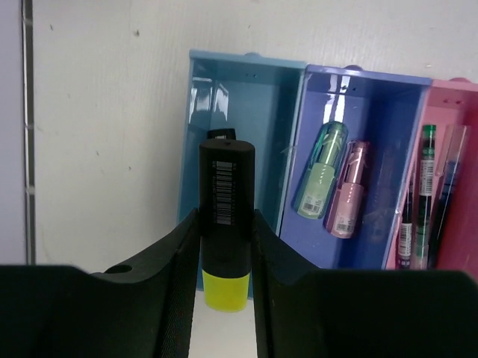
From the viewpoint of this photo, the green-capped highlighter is 25 centimetres away.
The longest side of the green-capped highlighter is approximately 8 centimetres.
